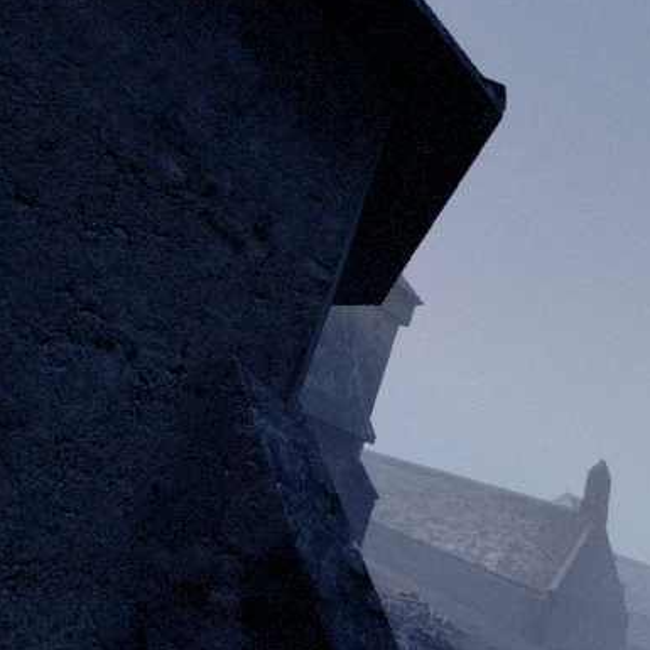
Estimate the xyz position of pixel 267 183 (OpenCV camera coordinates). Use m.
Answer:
(-0.33, -0.81, 2.98)

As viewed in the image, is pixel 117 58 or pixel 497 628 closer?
pixel 117 58

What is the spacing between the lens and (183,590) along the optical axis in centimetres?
250

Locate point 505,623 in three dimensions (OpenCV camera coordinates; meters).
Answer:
(11.90, 19.60, 38.34)

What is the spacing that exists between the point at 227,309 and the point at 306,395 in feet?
66.3

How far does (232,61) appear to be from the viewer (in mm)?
2793

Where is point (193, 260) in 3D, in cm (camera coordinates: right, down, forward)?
(-67, -34, 270)

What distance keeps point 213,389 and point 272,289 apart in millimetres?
642

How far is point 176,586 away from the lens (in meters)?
2.52

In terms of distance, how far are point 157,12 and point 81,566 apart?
259 cm

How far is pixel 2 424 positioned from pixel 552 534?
152 feet

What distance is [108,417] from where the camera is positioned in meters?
2.46

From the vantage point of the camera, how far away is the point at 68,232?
2288 millimetres

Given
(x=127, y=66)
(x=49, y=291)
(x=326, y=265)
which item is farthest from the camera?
(x=326, y=265)

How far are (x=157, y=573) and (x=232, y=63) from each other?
2.58 metres

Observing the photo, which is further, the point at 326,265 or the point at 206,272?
the point at 326,265

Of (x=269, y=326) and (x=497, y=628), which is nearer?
(x=269, y=326)

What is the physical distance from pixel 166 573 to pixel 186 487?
37cm

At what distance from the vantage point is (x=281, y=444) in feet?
9.13

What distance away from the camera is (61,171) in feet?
7.39

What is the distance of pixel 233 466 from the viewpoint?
262 cm

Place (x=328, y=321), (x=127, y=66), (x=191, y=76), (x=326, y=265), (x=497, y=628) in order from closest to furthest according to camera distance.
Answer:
(x=127, y=66), (x=191, y=76), (x=326, y=265), (x=328, y=321), (x=497, y=628)

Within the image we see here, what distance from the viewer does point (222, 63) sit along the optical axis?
108 inches
